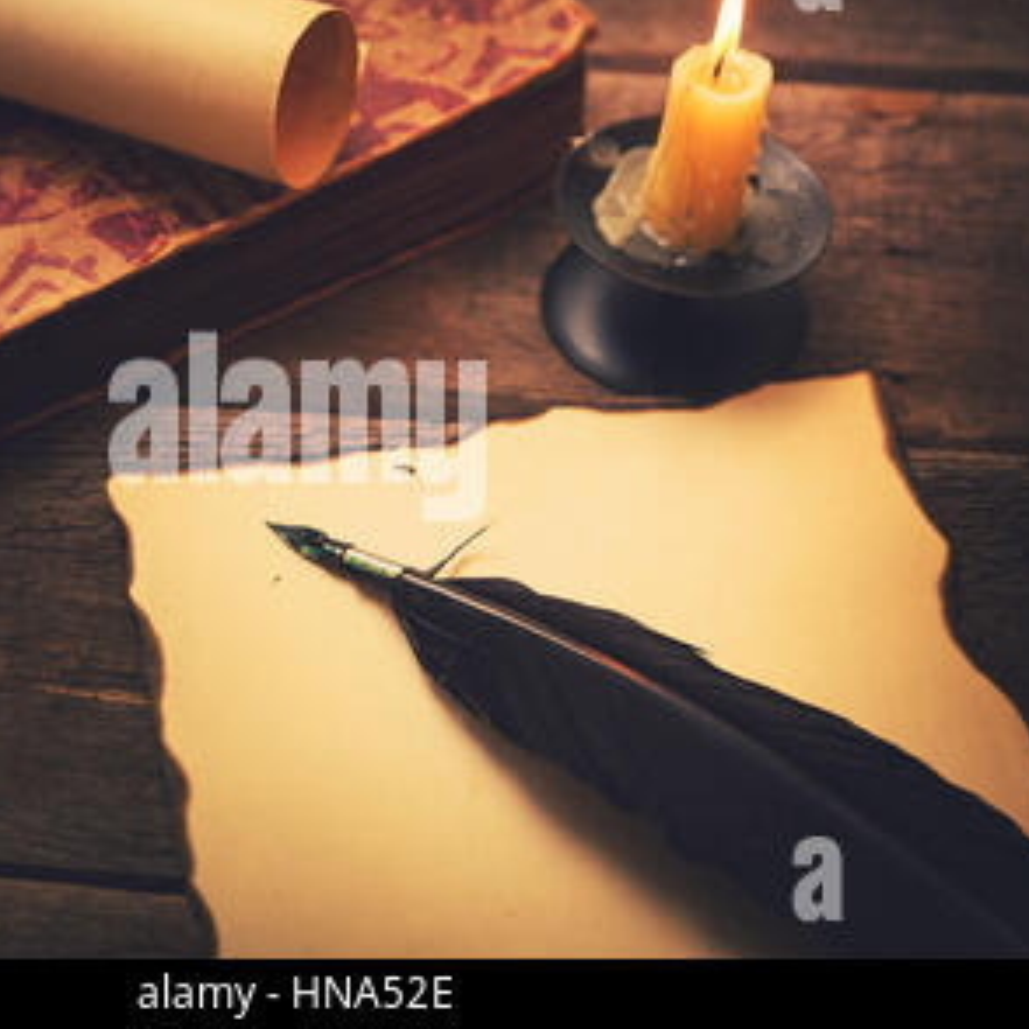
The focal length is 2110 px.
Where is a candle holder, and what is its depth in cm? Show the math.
Position in the image: (684, 295)
Edge pixels: (544, 306), (820, 253)
Span in the image = sqrt((820 - 544)^2 + (306 - 253)^2) = 281 px
True span ≈ 6.5 cm
Depth = focal length * true span / span in the image = 2110 * 6.5 / 281 = 48.8 cm
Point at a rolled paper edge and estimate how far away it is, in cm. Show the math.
Position in the image: (316, 99)
Edge pixels: (295, 187), (337, 12)
Span in the image = sqrt((337 - 295)^2 + (187 - 12)^2) = 180 px
True span ≈ 4.1 cm
Depth = focal length * true span / span in the image = 2110 * 4.1 / 180 = 48.1 cm
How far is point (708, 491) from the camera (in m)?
0.469
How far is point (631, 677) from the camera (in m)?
0.426
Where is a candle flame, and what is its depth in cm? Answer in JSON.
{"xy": [729, 8], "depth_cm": 44.3}
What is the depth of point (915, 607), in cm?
45.0
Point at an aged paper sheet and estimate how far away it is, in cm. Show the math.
Position in the image: (568, 523)
Edge pixels: (169, 747), (939, 579)
Span in the image = sqrt((939 - 169)^2 + (747 - 579)^2) = 788 px
True span ≈ 16.7 cm
Depth = focal length * true span / span in the image = 2110 * 16.7 / 788 = 44.7 cm
